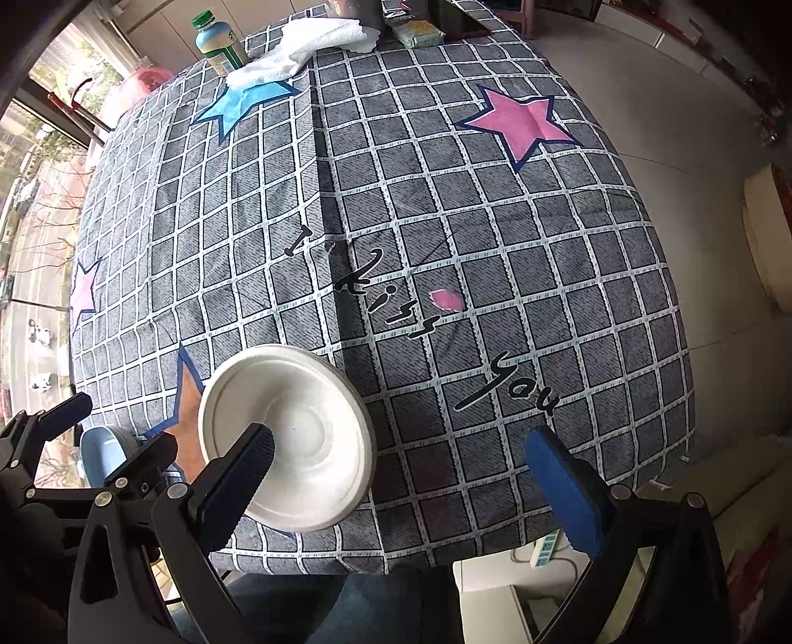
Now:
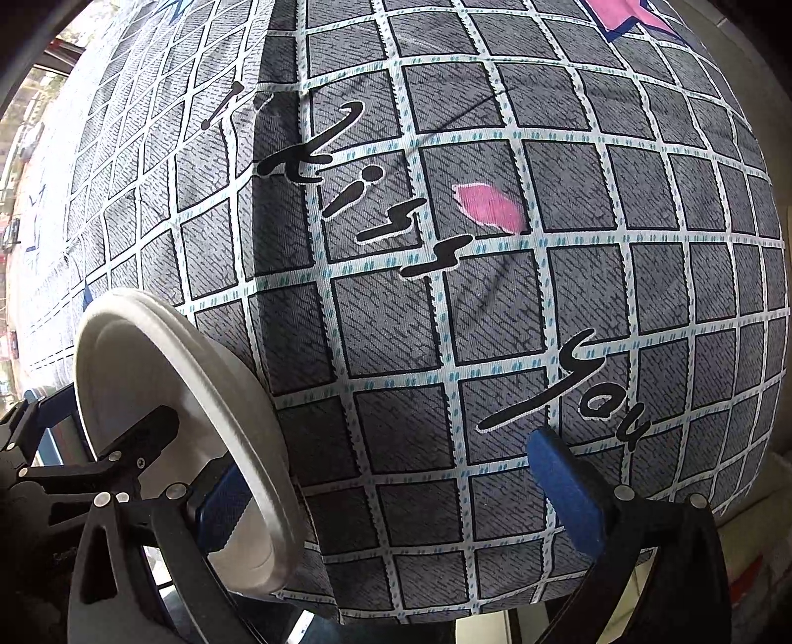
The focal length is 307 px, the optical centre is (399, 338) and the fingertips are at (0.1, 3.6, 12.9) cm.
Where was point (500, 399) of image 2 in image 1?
[463, 392]
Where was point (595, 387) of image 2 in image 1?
[515, 381]
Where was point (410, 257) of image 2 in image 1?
[412, 328]
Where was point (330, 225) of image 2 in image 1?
[373, 315]
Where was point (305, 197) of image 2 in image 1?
[358, 301]
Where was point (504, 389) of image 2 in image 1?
[464, 386]
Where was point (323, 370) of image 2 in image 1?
[374, 386]
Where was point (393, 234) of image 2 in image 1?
[403, 318]
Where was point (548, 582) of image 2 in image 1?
[525, 517]
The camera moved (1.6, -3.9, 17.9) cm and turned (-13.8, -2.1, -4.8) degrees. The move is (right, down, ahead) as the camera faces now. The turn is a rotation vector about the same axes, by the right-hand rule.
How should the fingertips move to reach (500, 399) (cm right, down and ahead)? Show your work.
In image 1: (463, 392)
Lens distortion: small
Corrected for the turn = (463, 392) rotated by (13.8, 2.1, 4.8) degrees = (472, 323)
Disparity in y = 323 − 399 = -76 px
Pixels from centre = 323 − 338 = -15 px
Depth = (focal length × move down − pixels from centre × move ahead) / disparity = (307 × (-3.9) − (-15) × 17.9) / (-76) = (-1197.3 − (-268.5)) / (-76) = -928.8 / (-76) = 12.2 cm
Right of the camera ≈ 4.2 cm
Down from the camera ≈ 2.6 cm
Offset = (right, down, depth) − fingertips = (4.2, 2.6, 12.2) − (0.1, 3.6, 12.9) = (4.1, -1.0, -0.7) cm
Between the fingers? maybe
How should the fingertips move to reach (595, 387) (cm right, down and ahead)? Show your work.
In image 1: (515, 381)
Lens distortion: too large to triangulate
Depth by eye ≈ 12.3 cm
Right of the camera ≈ 9.3 cm
Down from the camera ≈ 2.3 cm
Offset = (right, down, depth) − fingertips = (9.3, 2.3, 12.3) − (0.1, 3.6, 12.9) = (9.2, -1.3, -0.6) cm
Between the fingers? no
